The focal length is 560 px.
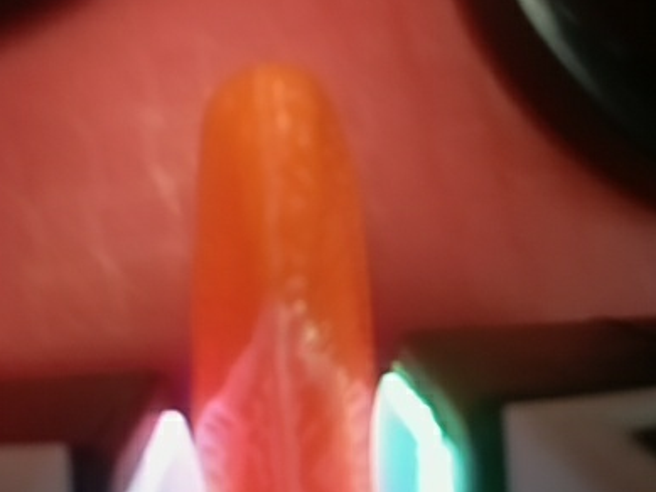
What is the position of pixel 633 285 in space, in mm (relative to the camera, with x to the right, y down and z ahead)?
(42, 5, 77)

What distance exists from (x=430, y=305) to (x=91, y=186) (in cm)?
4.6

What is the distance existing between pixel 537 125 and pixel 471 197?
0.045 ft

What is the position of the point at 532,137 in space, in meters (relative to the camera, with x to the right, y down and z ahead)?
(0.027, -0.014, 0.075)

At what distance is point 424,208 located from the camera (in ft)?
0.239

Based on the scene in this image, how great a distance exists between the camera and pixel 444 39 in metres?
0.073

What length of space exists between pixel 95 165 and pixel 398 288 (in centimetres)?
4.1

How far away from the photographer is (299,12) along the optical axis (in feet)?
0.232

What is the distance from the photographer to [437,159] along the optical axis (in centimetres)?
7.3

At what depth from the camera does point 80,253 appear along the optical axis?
6.7 centimetres

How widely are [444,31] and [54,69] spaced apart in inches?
2.01

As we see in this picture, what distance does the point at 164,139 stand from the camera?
68mm

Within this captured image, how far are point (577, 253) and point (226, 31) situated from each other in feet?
0.180

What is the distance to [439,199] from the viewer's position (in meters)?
0.073

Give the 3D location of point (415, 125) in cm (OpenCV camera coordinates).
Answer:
(1.1, -1.6, 7.3)

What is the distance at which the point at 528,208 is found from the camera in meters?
0.075

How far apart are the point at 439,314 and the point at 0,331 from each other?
0.180 ft

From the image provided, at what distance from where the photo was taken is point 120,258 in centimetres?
6.7
